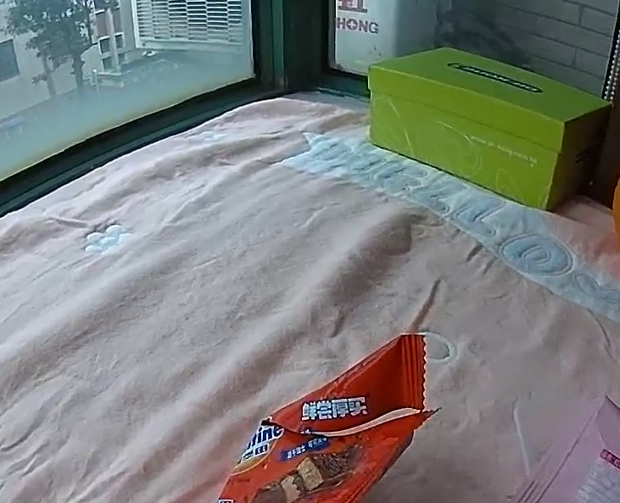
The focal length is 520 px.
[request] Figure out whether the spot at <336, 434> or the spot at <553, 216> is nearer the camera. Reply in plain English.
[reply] The spot at <336, 434> is nearer the lens.
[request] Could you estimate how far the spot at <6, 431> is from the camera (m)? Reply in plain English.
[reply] That's 0.24 m.
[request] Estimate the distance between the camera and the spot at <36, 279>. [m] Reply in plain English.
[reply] 0.36 m, roughly.
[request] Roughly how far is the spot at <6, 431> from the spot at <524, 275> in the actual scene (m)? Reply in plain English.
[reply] The distance is about 0.35 m.
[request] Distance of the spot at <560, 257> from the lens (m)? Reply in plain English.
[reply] That's 0.38 m.
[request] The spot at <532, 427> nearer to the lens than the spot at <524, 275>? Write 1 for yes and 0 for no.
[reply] 1
